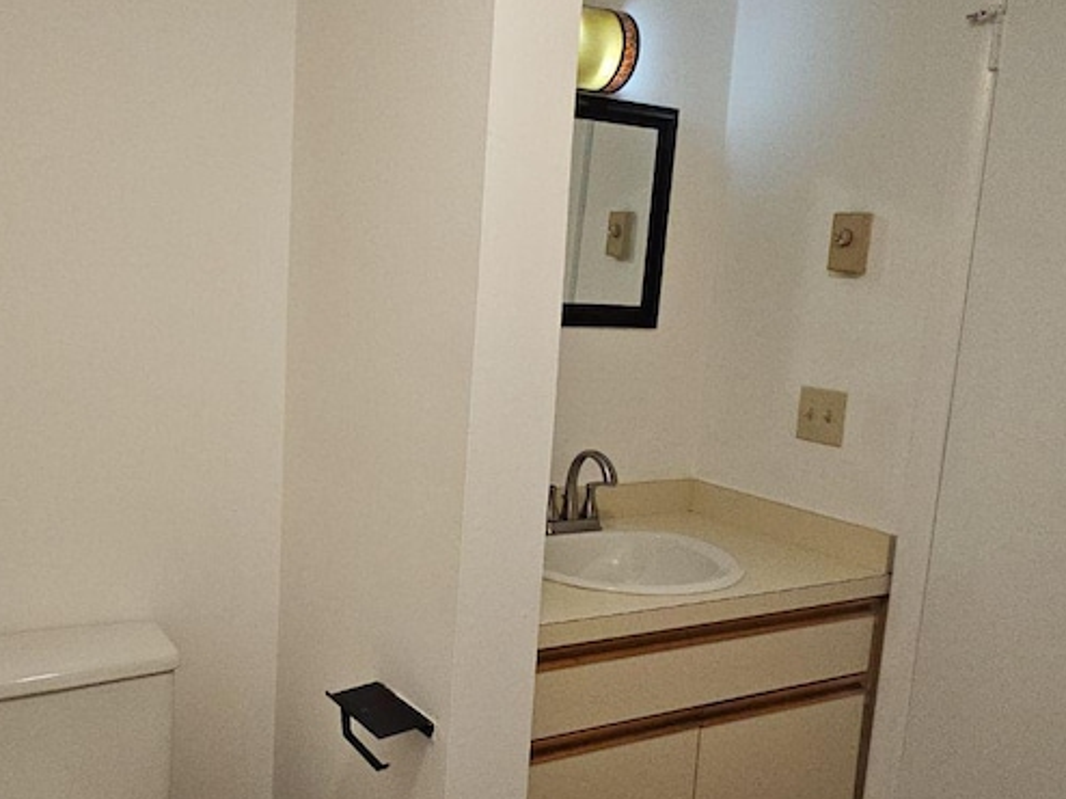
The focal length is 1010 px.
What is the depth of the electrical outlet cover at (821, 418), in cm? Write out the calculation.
Opposite edges: (824, 388), (816, 445)
Real size ~ 12.9 cm
Size in the image = sqrt((824 - 816)**2 + (445 - 388)**2) = 58 px
Depth = focal length * real size / size in the image = 1010 * 12.9 / 58 = 224.6 cm
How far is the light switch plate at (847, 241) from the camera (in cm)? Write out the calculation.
Opposite edges: (854, 212), (845, 278)
Real size ~ 14.4 cm
Size in the image = sqrt((854 - 845)**2 + (278 - 212)**2) = 67 px
Depth = focal length * real size / size in the image = 1010 * 14.4 / 67 = 217.1 cm
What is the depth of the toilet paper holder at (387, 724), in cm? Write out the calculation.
Opposite edges: (334, 691), (386, 770)
Real size ~ 15.2 cm
Size in the image = sqrt((386 - 334)**2 + (770 - 691)**2) = 95 px
Depth = focal length * real size / size in the image = 1010 * 15.2 / 95 = 161.6 cm
